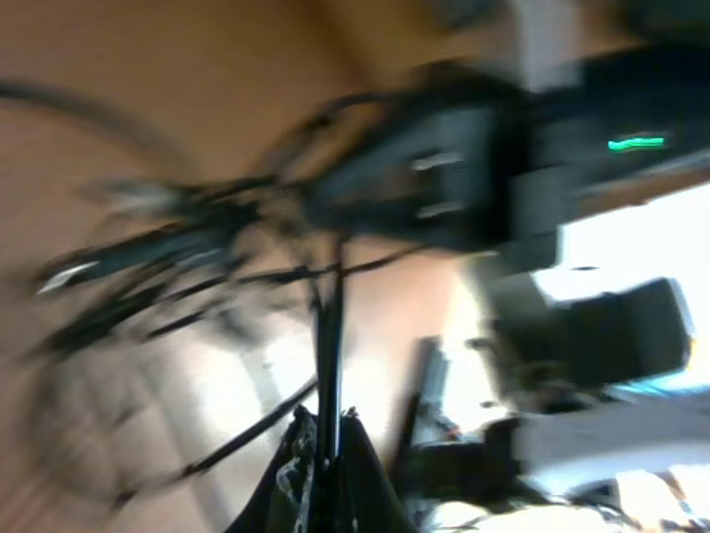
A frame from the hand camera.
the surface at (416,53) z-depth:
77.4 cm.
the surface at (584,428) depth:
45.7 cm.
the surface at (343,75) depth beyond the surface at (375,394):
12.9 cm.
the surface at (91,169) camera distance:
36.6 cm.
